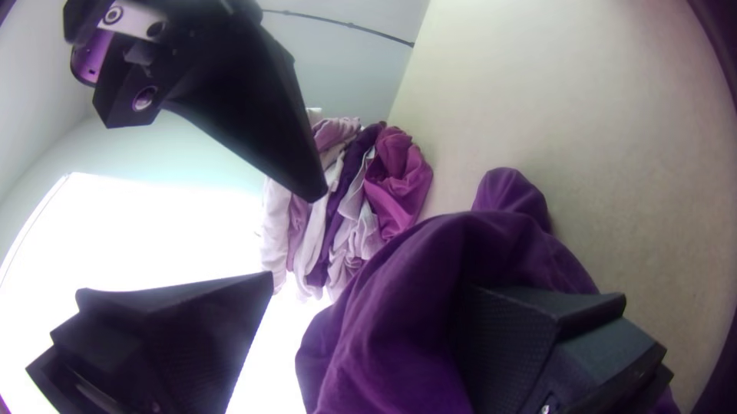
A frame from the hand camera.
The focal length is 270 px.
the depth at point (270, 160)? 0.099 m
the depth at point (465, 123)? 0.227 m
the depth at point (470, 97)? 0.221 m
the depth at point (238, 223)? 0.808 m
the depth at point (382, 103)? 1.286 m
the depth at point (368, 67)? 1.179 m
